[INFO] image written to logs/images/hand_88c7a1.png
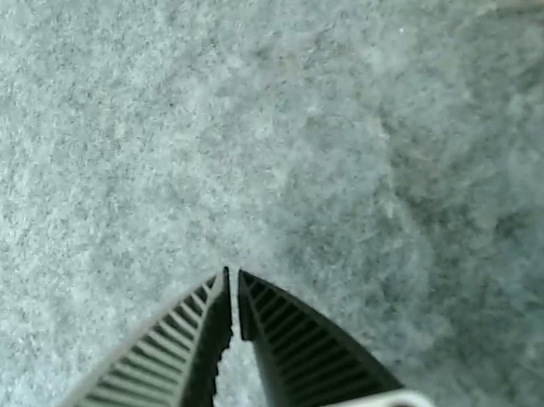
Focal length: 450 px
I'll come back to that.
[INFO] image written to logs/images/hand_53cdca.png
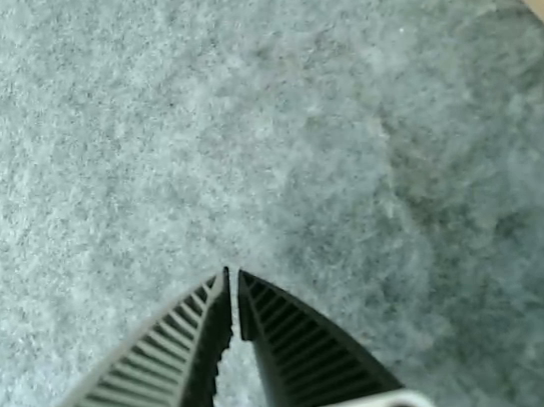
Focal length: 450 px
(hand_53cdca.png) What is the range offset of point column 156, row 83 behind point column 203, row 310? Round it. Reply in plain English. Point column 156, row 83 is farther by 7 cm.
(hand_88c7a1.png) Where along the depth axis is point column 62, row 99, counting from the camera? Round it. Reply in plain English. Point column 62, row 99 sits about 19 cm away.
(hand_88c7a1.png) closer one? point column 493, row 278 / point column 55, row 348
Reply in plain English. Point column 493, row 278 is nearer the lens.
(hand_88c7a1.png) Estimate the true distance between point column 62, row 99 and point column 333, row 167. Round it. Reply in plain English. Estimated: 12 cm.
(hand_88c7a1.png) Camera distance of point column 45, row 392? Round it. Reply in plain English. Depth: 18 cm.
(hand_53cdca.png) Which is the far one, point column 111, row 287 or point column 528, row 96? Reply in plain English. That's point column 111, row 287.
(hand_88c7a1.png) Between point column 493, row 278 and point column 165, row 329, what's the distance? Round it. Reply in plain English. Around 9 cm, point to point.
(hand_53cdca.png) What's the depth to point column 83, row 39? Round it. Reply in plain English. 19 cm.
